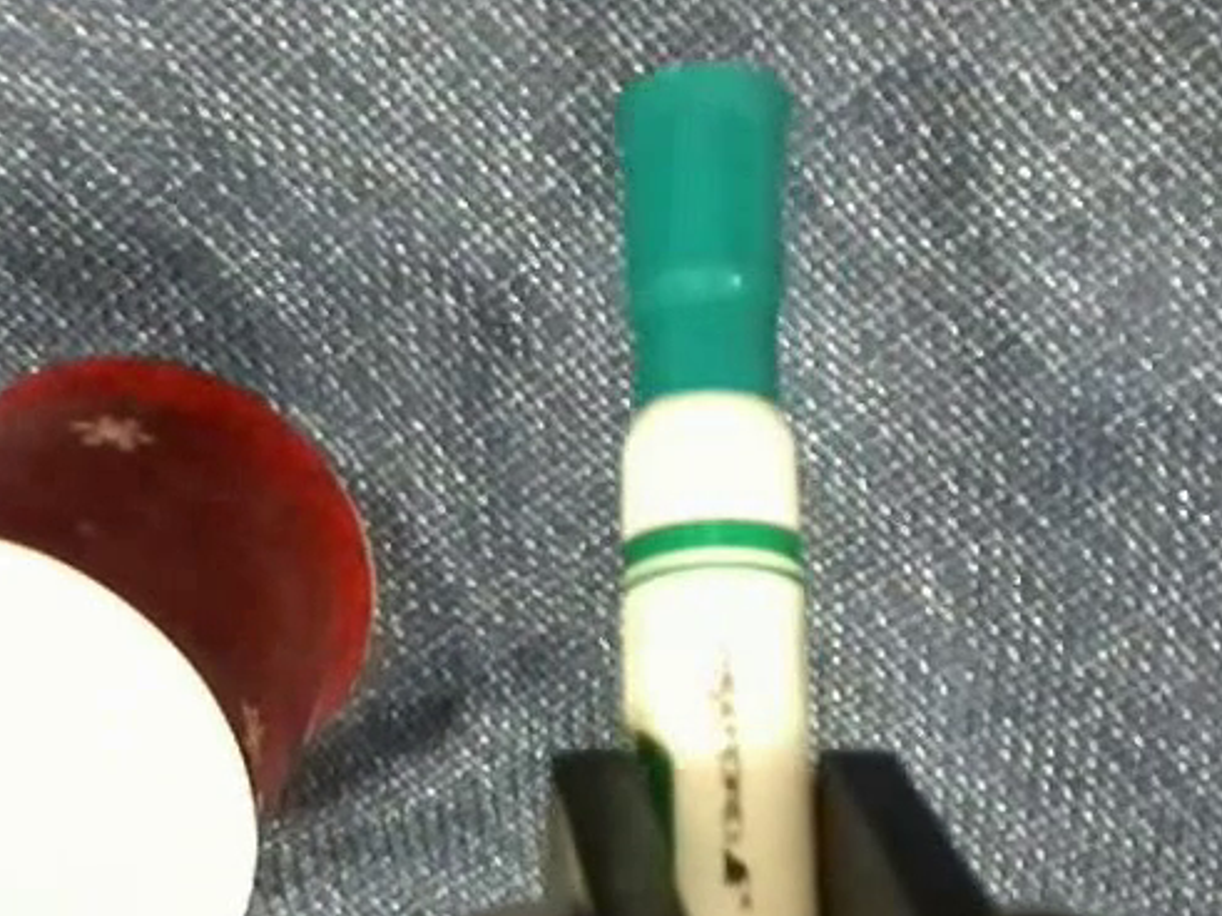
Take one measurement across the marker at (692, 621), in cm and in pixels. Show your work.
Real size ≈ 1.8 cm
Opposite edges: (622, 625), (804, 617)
Size in the image = √((804 - 622)² + (625 - 617)²) = 182 px
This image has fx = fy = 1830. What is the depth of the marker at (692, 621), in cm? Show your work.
Distance = focal length · real size / size in the image = 1830 · 1.8 / 182 = 18.1 cm
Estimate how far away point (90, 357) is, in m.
0.343
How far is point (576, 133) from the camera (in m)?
0.309
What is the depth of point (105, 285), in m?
0.336
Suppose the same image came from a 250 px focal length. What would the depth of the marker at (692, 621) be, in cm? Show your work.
Distance = focal length · real size / size in the image = 250 · 1.8 / 182 = 2.5 cm
